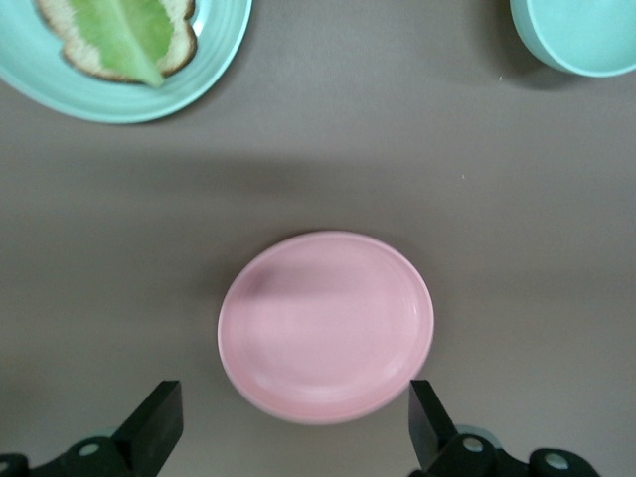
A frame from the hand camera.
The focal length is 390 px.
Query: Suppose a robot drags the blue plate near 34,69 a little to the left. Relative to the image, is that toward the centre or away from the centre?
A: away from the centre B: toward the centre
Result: A
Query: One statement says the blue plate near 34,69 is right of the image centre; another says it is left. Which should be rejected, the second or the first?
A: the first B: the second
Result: A
